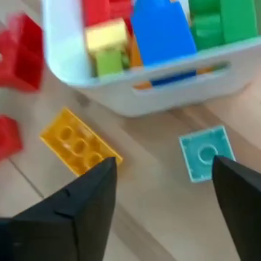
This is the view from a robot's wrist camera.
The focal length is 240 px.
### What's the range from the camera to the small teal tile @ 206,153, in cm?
16.0 centimeters

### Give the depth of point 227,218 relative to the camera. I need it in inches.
3.6 inches

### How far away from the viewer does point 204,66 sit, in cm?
11.5 centimeters

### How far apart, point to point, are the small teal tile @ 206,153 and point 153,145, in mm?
45 millimeters

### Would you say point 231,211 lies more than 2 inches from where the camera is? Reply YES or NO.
YES

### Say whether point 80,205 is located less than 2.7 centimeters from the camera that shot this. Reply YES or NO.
NO

